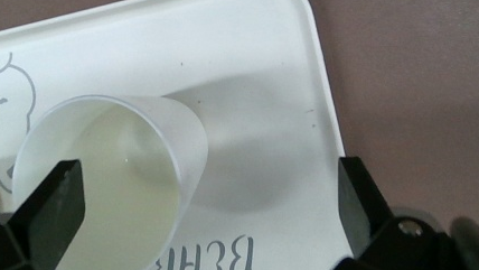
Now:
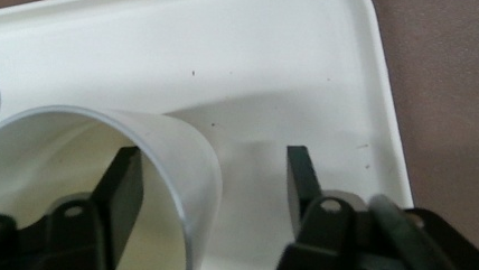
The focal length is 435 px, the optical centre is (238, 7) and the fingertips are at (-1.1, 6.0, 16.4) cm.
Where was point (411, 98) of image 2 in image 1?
[344, 73]
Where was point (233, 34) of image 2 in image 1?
[209, 33]
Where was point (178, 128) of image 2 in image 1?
[173, 106]
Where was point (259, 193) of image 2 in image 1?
[235, 149]
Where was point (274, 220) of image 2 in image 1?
[248, 168]
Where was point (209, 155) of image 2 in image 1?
[197, 124]
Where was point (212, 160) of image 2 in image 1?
[199, 127]
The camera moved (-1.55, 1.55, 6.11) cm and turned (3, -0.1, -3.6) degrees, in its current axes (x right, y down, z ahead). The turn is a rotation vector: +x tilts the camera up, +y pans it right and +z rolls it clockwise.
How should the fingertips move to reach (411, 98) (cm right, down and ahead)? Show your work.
In image 1: (344, 73)
Lens distortion: small
With the camera's turn undone = (344, 73) rotated by (-3, 0.1, 3.6) degrees = (341, 103)
Disparity in x = 341 - 411 = -70 px
Pixels from centre = 341 - 238 = 103 px
Depth = (focal length × move right - pixels from centre × move ahead) / disparity = (435 × (-1.55) - 103 × 6.11) / (-70) = (-674.25 - 629.33) / (-70) = -1303.58 / (-70) = 18.6 cm
Right of the camera = (x - centre x) × depth / focal length = (411 - 238) × 18.6 / 435 = 7.4 cm
Down from the camera = (y - centre y) × depth / focal length = (98 - 7) × 18.6 / 435 = 3.9 cm
Offset = (right, down, depth) - fingertips = (7.4, 3.9, 18.6) - (-1.1, 6.0, 16.4) = (8.5, -2.1, 2.2) cm
If I closed now, would that point be between the fingertips? no
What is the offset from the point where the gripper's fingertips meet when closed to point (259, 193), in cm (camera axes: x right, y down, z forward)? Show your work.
In image 1: (235, 149)
Lens distortion: small
With the camera's turn undone = (235, 149) rotated by (-3, 0.1, 3.6) degrees = (226, 174)
Disparity in x = 226 - 259 = -33 px
Pixels from centre = 226 - 238 = -12 px
Depth = (focal length × move right - pixels from centre × move ahead) / disparity = (435 × (-1.55) - (-12) × 6.11) / (-33) = (-674.25 - (-73.32)) / (-33) = -600.93 / (-33) = 18.2 cm
Right of the camera = (x - centre x) × depth / focal length = (259 - 238) × 18.2 / 435 = 0.9 cm
Down from the camera = (y - centre y) × depth / focal length = (193 - 7) × 18.2 / 435 = 7.8 cm
Offset = (right, down, depth) - fingertips = (0.9, 7.8, 18.2) - (-1.1, 6.0, 16.4) = (2.0, 1.8, 1.8) cm
If I closed now, would that point be between the fingertips? no
